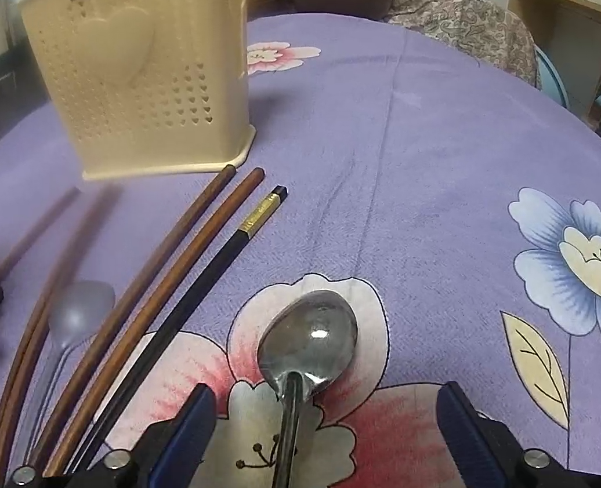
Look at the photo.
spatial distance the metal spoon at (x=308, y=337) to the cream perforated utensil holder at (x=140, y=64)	17.5 centimeters.
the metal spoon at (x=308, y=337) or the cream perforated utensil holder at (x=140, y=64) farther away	The cream perforated utensil holder.
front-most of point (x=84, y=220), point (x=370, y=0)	Point (x=84, y=220).
